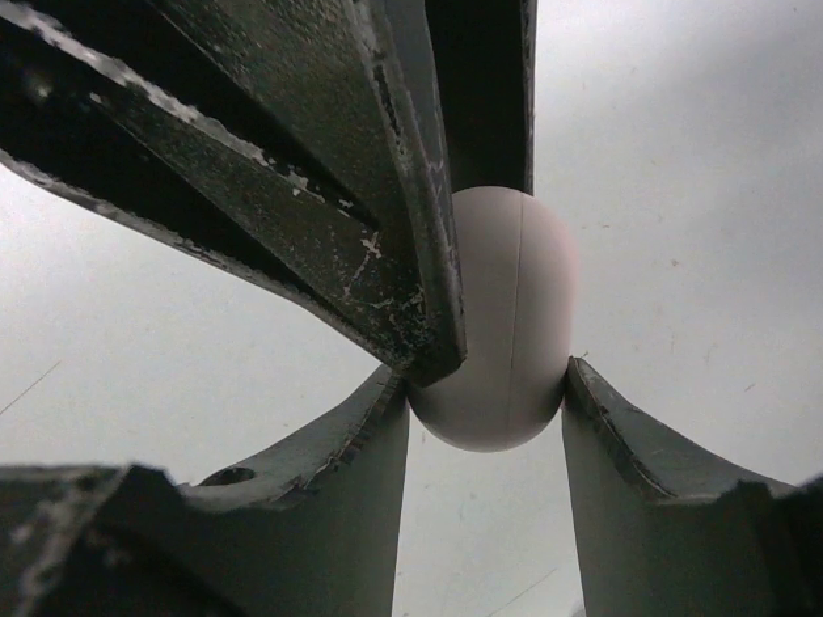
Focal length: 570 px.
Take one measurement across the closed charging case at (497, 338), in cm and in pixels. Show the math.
True size ≈ 6.2 cm
Endpoints: (470, 451), (532, 196)
Apparent size = √((532 − 470)² + (451 − 196)²) = 262 px
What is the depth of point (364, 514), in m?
0.091
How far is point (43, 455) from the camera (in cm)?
31.9
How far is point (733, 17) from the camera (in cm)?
43.1
